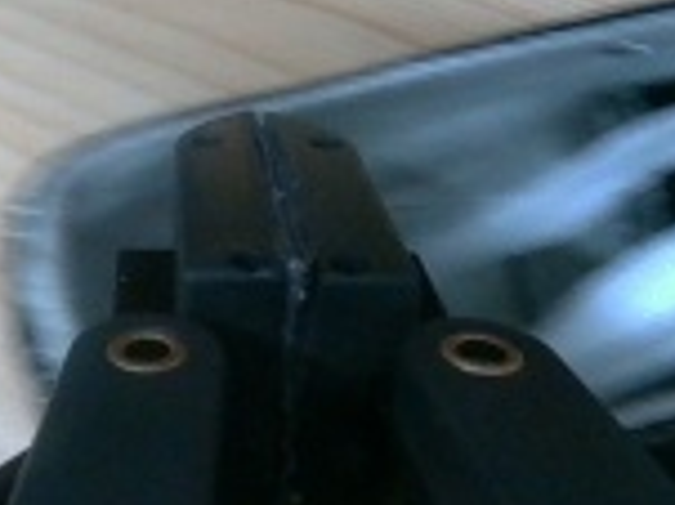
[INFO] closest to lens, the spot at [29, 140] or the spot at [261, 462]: The spot at [261, 462]
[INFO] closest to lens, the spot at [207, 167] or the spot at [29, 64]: The spot at [207, 167]
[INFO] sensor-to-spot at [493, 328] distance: 80 millimeters
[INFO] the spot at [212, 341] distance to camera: 76 millimeters
